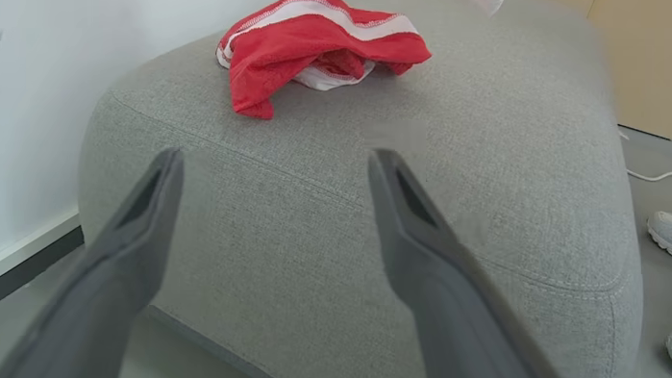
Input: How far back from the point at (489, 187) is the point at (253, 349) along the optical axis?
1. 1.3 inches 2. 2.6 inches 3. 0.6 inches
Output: 2
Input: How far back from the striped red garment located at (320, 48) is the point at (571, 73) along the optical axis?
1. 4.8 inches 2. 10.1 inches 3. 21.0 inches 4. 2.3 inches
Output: 2
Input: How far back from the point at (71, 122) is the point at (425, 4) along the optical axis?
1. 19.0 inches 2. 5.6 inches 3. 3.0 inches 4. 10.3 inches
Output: 4
